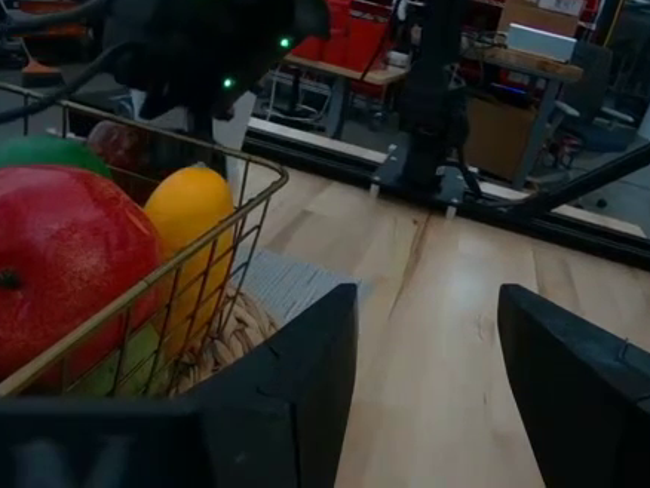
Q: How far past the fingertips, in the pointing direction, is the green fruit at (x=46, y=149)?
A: That'd be 0.123 meters.
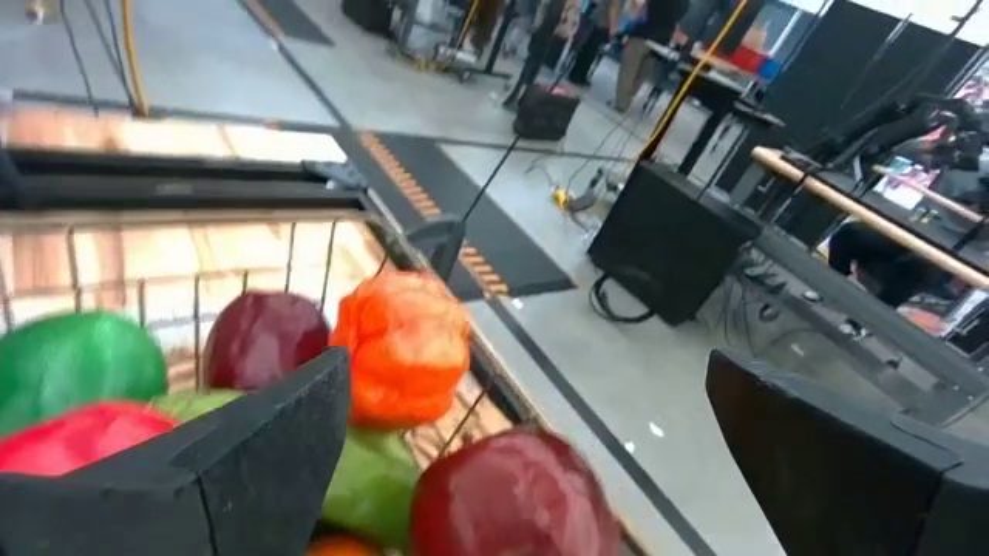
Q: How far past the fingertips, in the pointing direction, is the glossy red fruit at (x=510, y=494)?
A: That'd be 0.039 meters.
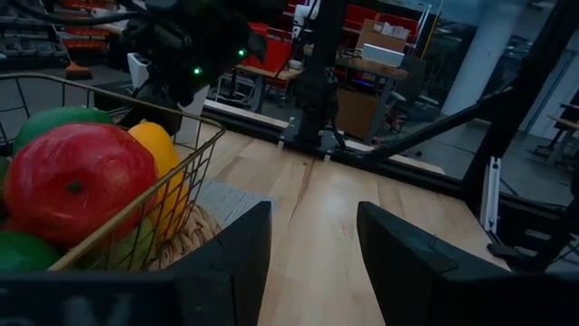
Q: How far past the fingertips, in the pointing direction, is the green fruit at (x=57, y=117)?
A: That'd be 0.114 meters.
